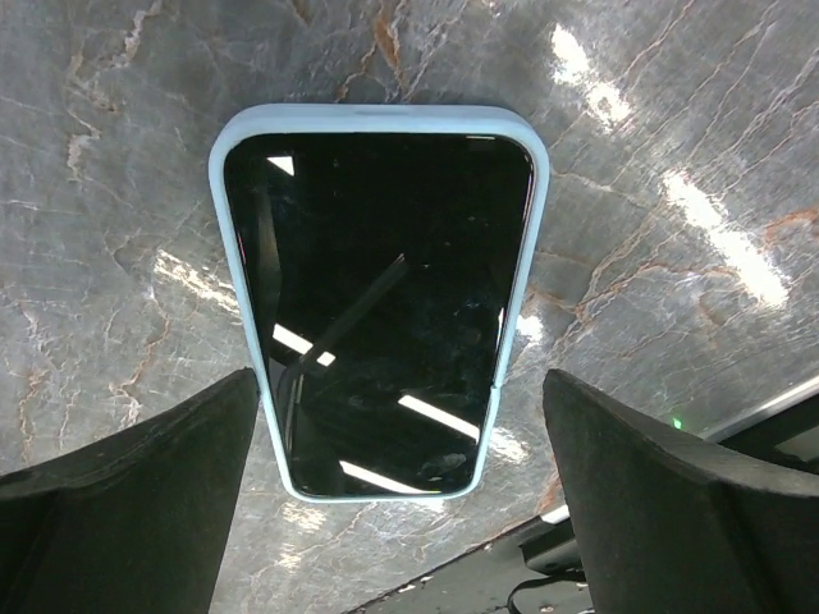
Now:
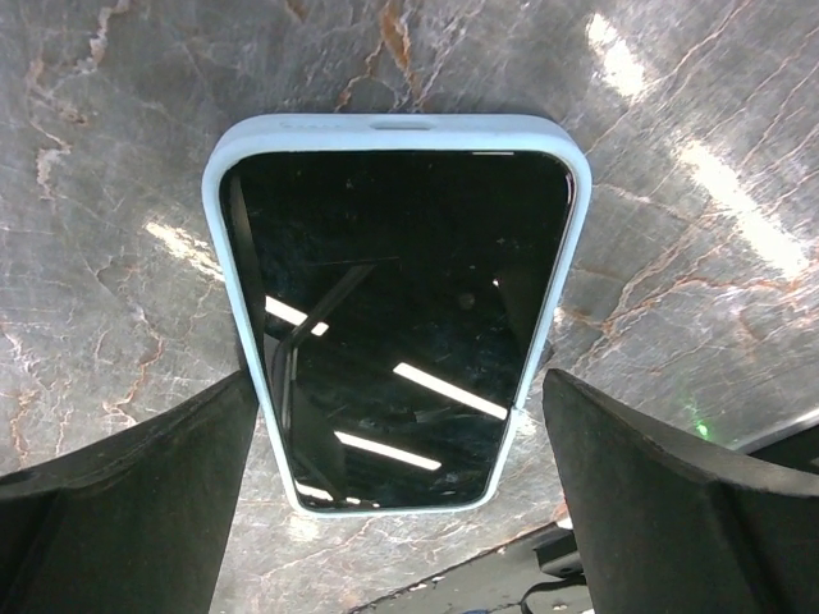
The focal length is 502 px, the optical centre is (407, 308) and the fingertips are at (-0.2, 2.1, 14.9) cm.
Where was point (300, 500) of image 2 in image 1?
[293, 484]
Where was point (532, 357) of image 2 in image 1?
[507, 335]
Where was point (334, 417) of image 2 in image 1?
[325, 395]
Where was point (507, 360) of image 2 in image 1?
[484, 337]
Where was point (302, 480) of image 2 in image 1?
[295, 461]
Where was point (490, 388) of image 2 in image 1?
[470, 366]
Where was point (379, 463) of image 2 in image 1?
[368, 446]
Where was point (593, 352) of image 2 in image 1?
[567, 336]
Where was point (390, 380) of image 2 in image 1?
[377, 356]
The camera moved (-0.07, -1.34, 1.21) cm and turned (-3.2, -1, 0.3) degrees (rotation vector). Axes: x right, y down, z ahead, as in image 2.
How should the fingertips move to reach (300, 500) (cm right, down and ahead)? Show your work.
Match in image 1: (293, 484)
Lens distortion: small
With the camera's turn undone = (293, 484) rotated by (3.2, 1, -0.3) degrees = (305, 453)
Disparity in y = 453 - 500 = -47 px
Pixels from centre = 453 - 308 = 145 px
Depth = (focal length * move down - pixels from centre * move ahead) / disparity = (502 * (-1.34) - 145 * 1.21) / (-47) = (-672.68 - 175.45) / (-47) = -848.13 / (-47) = 18.0 cm
Right of the camera = (x - centre x) * depth / focal length = (300 - 407) * 18.0 / 502 = -3.8 cm
Down from the camera = (y - centre y) * depth / focal length = (500 - 308) * 18.0 / 502 = 6.9 cm
From the fingertips = (right, down, depth) - fingertips = (-3.8, 6.9, 18.0) - (-0.2, 2.1, 14.9) = (-3.6, 4.8, 3.1) cm
Is that point where the fingertips would close? no
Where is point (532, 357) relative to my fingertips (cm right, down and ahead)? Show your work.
Match in image 1: (507, 335)
Lens distortion: small
With the camera's turn undone = (507, 335) rotated by (3.2, 1, -0.3) degrees = (516, 306)
Disparity in y = 306 - 357 = -51 px
Pixels from centre = 306 - 308 = -2 px
Depth = (focal length * move down - pixels from centre * move ahead) / disparity = (502 * (-1.34) - (-2) * 1.21) / (-51) = (-672.68 - (-2.42)) / (-51) = -670.26 / (-51) = 13.1 cm
Right of the camera = (x - centre x) * depth / focal length = (532 - 407) * 13.1 / 502 = 3.3 cm
Down from the camera = (y - centre y) * depth / focal length = (357 - 308) * 13.1 / 502 = 1.3 cm
From the fingertips = (right, down, depth) - fingertips = (3.3, 1.3, 13.1) - (-0.2, 2.1, 14.9) = (3.5, -0.8, -1.8) cm
Is that point where the fingertips would close? maybe
